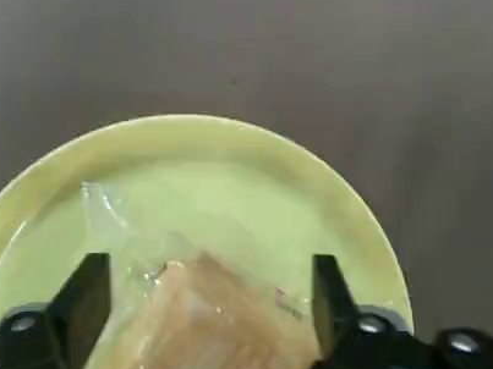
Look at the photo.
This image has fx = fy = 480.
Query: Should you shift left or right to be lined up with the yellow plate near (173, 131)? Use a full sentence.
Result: Horizontally, the yellow plate near (173, 131) is offset from the gripper to the left.
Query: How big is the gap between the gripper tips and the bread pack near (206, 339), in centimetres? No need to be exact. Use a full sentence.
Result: The bread pack near (206, 339) sits 5 cm from the gripper's fingertips.
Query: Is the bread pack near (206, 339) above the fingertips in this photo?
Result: No.
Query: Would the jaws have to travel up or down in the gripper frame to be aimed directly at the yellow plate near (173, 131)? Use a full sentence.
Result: To aim directly at the yellow plate near (173, 131), the end effector must shift, in its own frame, up.
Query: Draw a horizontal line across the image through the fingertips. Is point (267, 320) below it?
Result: Yes.
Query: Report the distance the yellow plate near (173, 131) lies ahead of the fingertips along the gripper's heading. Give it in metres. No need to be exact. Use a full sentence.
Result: The forward distance from the fingertips along the gripper's pointing direction to the yellow plate near (173, 131) is 0.04 m.
